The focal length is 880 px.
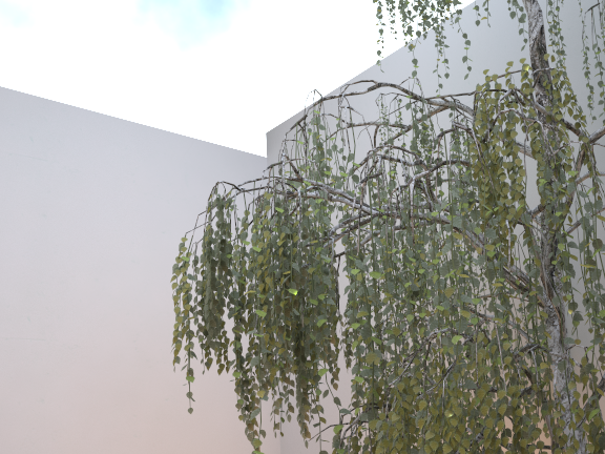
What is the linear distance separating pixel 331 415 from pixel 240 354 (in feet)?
6.57

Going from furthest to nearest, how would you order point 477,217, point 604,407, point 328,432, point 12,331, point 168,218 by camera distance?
point 168,218
point 328,432
point 12,331
point 604,407
point 477,217

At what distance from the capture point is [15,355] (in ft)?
13.8

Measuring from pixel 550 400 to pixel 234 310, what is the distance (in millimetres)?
1006

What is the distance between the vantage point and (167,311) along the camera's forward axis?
471 centimetres

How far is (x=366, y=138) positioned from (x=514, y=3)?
2.18 m

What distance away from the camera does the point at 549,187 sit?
2.17 metres

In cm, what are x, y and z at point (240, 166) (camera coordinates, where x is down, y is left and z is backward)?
(-34, 35, -529)

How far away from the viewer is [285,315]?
2.35 metres

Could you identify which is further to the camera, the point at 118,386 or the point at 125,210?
the point at 125,210

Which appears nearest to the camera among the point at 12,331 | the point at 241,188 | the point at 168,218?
the point at 241,188

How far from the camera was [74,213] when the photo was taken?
4589mm

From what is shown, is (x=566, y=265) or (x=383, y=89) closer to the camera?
(x=566, y=265)

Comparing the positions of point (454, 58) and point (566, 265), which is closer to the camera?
point (566, 265)

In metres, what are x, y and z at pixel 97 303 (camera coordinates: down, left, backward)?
(0.38, 0.97, -4.51)

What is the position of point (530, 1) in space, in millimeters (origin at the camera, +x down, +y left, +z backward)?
(-795, -781, -3123)

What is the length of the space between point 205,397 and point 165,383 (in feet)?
0.76

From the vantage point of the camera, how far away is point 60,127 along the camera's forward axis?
4696 mm

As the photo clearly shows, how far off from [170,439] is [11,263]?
43.6 inches

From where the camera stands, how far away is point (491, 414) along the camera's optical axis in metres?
1.77

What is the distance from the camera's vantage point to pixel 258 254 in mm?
2469

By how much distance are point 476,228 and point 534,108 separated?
1.33 feet

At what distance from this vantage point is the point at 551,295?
2684 millimetres
